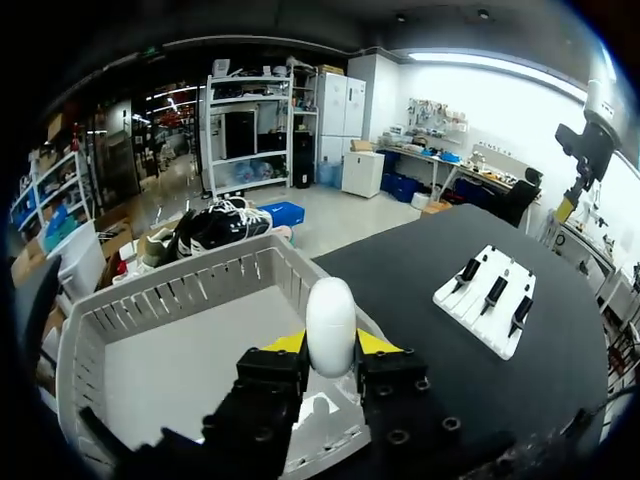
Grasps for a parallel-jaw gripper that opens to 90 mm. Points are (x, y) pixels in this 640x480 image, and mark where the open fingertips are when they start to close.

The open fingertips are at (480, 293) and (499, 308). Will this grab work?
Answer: Yes

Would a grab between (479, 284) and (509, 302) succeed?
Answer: Yes

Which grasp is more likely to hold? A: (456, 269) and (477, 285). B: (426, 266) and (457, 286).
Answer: A

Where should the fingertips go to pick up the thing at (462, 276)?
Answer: [[455, 273], [474, 286]]

